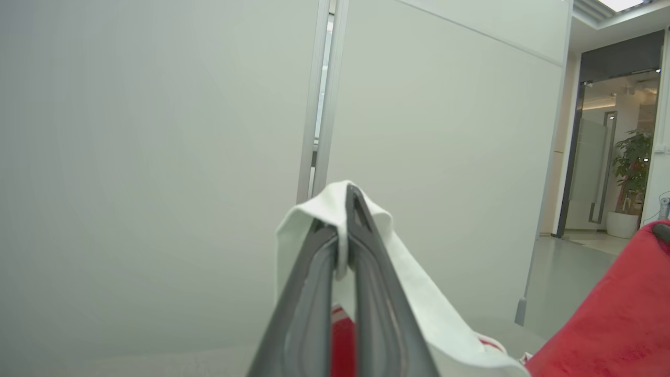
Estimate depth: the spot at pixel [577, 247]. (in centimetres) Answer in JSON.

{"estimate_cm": 299.2}

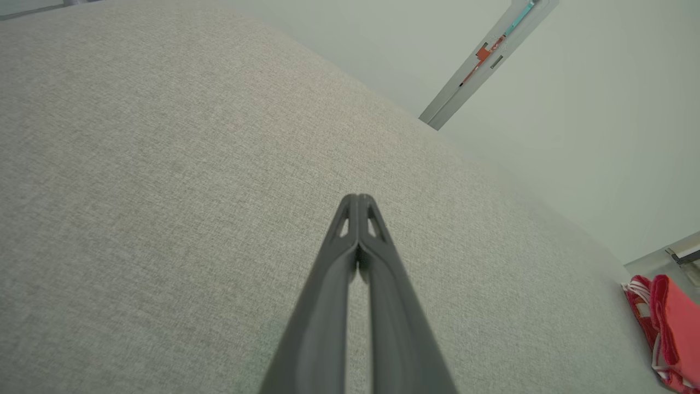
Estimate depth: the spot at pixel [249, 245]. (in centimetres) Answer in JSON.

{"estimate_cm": 18.0}

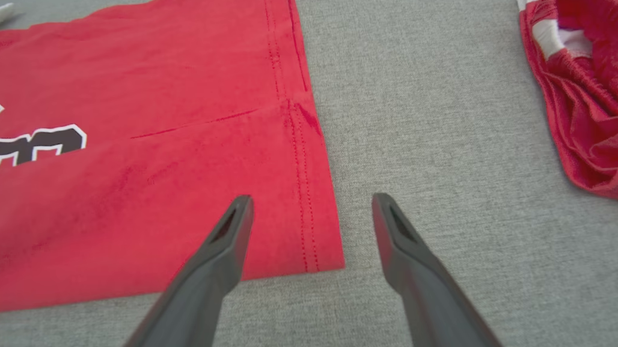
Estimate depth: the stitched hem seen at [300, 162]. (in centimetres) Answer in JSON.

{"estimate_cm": 16.2}

